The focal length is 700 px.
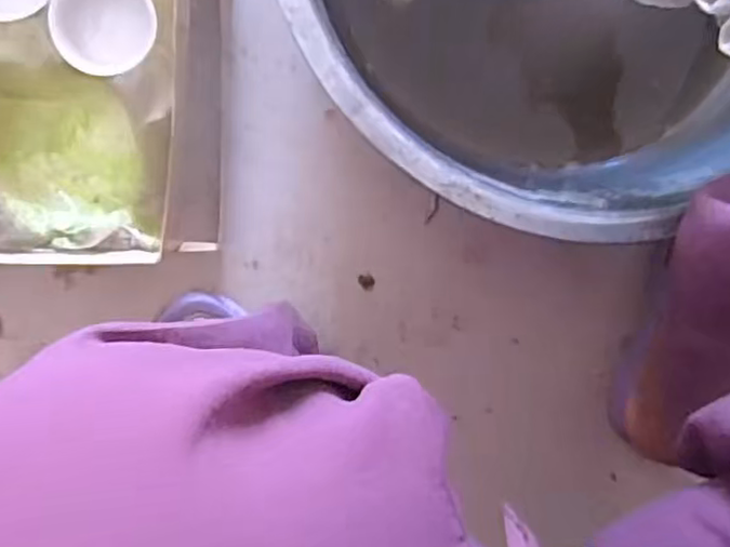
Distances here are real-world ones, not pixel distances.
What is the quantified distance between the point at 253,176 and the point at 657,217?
0.27 metres

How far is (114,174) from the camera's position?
477mm

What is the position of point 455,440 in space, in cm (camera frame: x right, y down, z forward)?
(7.0, 12.4, 54.8)

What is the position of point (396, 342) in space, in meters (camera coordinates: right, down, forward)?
(0.025, 0.049, 0.534)

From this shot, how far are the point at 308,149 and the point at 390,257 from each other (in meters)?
0.10

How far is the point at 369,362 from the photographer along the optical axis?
1.758ft

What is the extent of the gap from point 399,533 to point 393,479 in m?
0.01

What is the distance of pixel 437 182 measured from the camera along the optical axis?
36.8 centimetres

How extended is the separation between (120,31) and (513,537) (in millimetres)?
372

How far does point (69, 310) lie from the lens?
504 mm

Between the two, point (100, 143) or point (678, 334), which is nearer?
point (678, 334)

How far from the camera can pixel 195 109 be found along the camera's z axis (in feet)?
1.53

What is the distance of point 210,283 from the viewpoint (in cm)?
50.8

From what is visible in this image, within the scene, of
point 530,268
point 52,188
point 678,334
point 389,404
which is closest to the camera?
point 389,404

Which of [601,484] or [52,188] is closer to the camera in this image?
[52,188]

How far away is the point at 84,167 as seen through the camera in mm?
473

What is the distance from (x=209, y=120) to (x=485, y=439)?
31.1 centimetres

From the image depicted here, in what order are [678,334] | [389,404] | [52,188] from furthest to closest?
[52,188]
[678,334]
[389,404]

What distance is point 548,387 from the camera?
551 mm

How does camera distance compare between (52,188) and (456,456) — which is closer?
(52,188)

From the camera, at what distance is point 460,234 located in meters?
0.52

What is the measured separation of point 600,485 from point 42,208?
459mm

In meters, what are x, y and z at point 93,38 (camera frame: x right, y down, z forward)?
(-0.171, -0.150, 0.437)
